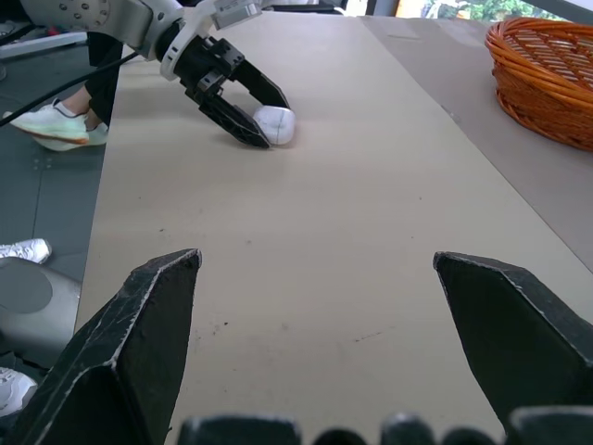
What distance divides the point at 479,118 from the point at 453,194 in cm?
16.1

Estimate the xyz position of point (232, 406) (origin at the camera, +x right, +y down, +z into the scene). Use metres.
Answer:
(-0.034, 0.093, 0.185)

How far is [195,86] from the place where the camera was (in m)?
0.322

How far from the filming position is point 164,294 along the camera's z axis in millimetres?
75

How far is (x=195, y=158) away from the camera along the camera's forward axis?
1.052 feet

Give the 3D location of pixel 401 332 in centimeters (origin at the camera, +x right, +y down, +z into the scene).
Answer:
(6.4, 6.7, 22.4)

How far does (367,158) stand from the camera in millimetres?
343

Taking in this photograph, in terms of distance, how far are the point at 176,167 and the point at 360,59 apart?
0.324 metres

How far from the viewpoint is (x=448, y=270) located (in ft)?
0.309

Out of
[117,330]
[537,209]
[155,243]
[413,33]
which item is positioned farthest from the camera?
[413,33]

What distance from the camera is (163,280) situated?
7.5cm

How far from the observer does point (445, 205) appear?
0.311m

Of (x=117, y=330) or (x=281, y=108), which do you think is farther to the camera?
(x=281, y=108)

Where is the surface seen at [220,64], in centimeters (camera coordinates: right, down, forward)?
(-7.1, -14.4, 32.3)

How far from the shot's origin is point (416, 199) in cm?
31.1

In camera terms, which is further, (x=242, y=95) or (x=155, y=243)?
(x=242, y=95)

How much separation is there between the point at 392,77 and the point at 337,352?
386mm

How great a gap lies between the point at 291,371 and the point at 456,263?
5.47 inches

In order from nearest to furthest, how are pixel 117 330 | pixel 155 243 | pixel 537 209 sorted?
1. pixel 117 330
2. pixel 155 243
3. pixel 537 209

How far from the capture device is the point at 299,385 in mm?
196

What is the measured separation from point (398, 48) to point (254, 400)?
535 millimetres

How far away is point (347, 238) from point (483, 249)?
0.107m

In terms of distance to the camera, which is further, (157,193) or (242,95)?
(242,95)
